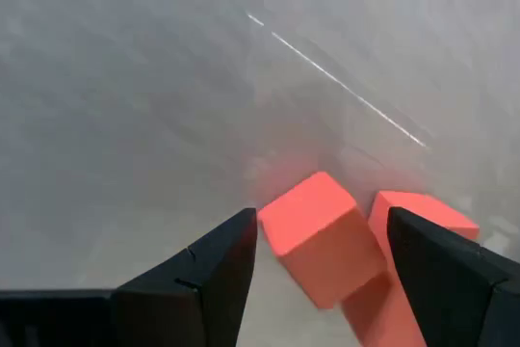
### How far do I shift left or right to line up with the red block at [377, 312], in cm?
right by 1.9 cm

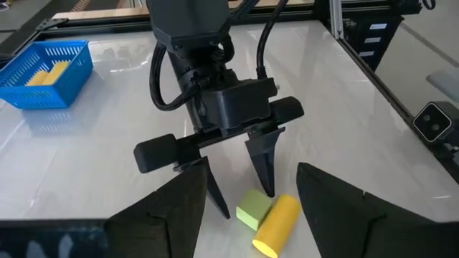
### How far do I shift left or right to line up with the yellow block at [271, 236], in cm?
right by 3.0 cm

